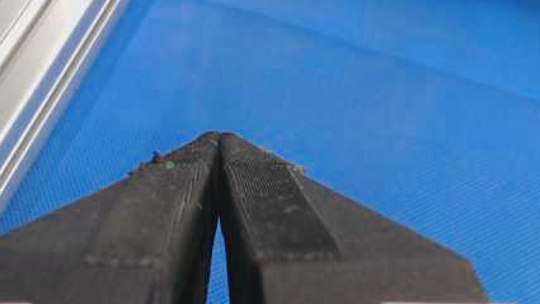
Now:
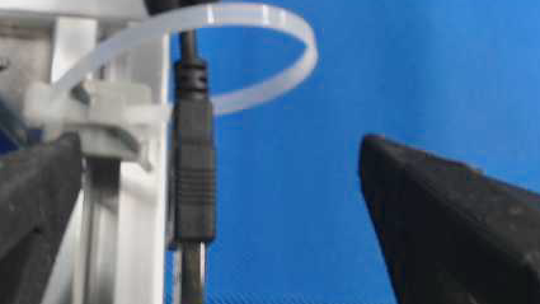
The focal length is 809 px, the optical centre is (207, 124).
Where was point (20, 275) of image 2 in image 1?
on the gripper
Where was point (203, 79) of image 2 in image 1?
out of view
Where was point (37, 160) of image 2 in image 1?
on the gripper
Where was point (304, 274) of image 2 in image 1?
out of view
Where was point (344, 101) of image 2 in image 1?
out of view
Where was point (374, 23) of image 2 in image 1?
out of view
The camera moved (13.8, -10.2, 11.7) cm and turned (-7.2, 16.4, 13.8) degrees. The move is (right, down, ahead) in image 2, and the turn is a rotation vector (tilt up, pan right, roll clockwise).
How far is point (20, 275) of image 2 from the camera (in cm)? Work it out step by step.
Same point in image 1: it moves with the camera, so can't triangulate
Estimated depth ≈ 12.6 cm
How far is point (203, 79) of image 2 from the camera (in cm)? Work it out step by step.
Same point in image 1: out of view, so can't triangulate
Estimated depth ≈ 16.2 cm
